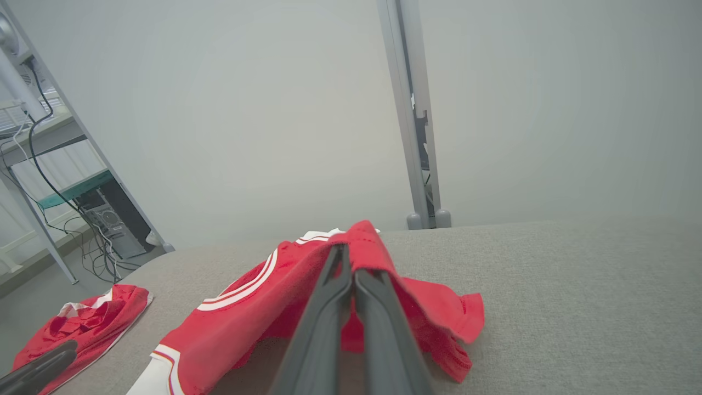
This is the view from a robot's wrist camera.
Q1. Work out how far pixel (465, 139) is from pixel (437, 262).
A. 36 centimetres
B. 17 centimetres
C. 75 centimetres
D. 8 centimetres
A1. A

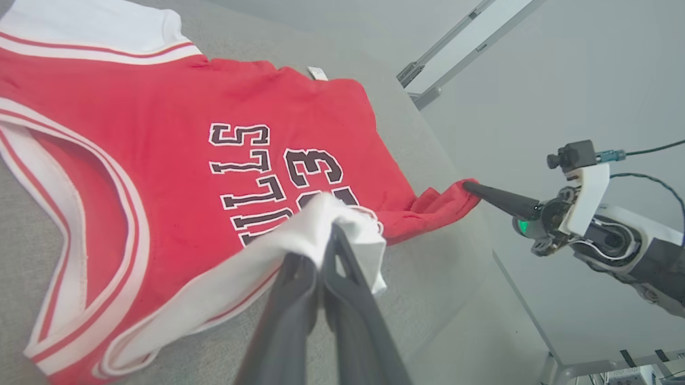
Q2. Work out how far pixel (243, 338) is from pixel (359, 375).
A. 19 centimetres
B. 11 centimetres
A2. A

